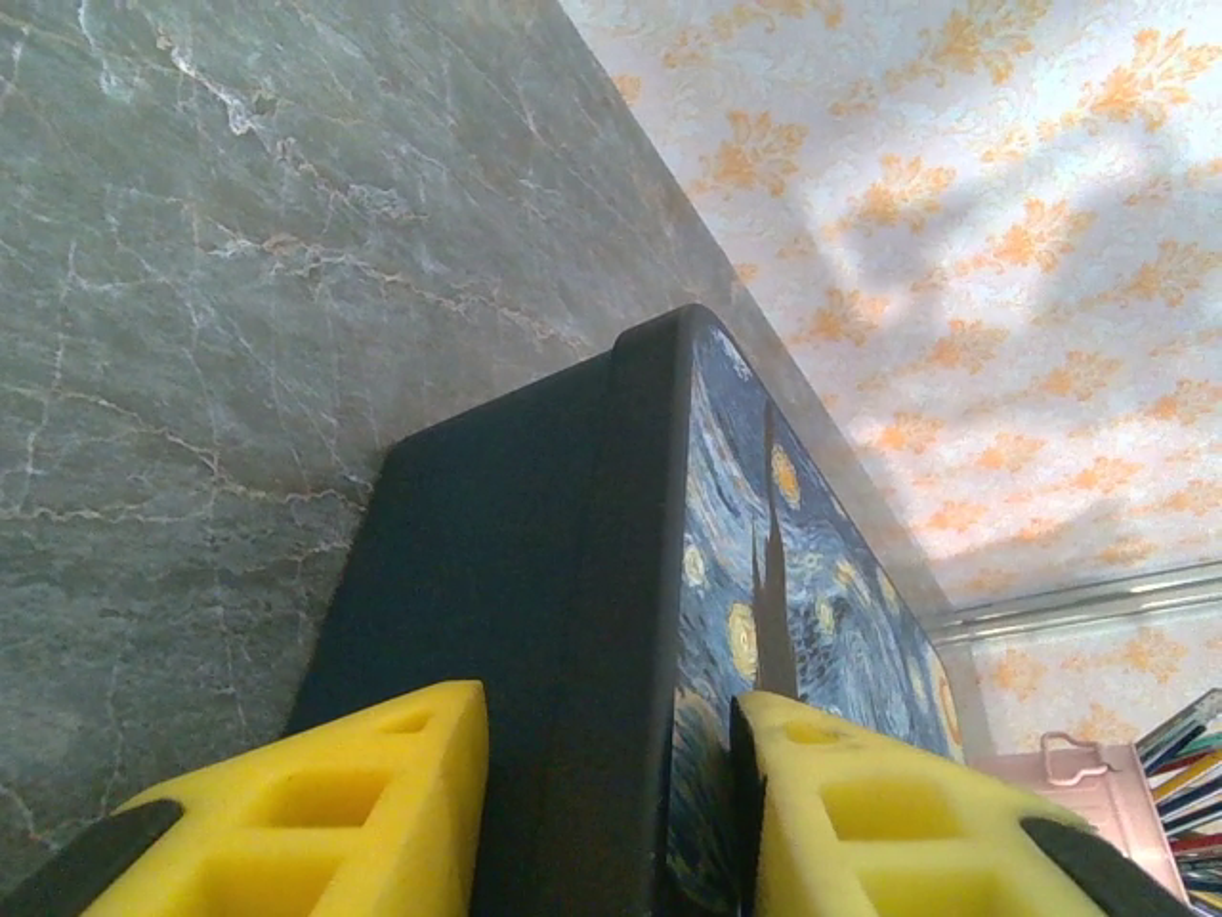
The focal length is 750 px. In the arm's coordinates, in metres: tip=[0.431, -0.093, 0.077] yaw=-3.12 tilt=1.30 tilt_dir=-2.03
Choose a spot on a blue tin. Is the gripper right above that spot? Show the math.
Blue tin: pixel (506, 575)
Spot straight below the gripper: (611, 738)
Offset right in the image ≈ 0.000 m
Offset up in the image ≈ 0.026 m
Image right, in the arm's axes = (cos(yaw), sin(yaw)) = (cos(-3.12), sin(-3.12)) = (-1.000, -0.022)
Image up, in the arm's axes = (-sin(yaw), cos(yaw)) = (0.022, -1.000)
Move = offset right × image right + offset up × image up = 0.000 × (-1.000, -0.022) + 0.026 × (0.022, -1.000) = (0.001, -0.026) m
Target = tip + move = (0.431, -0.093) + (0.001, -0.026) = (0.432, -0.119) m
Distance to move = √(0.001² + (-0.026)²) = 0.026 m
Lined up (within 0.02 m)? 0.026 ≥ 0.02, so no
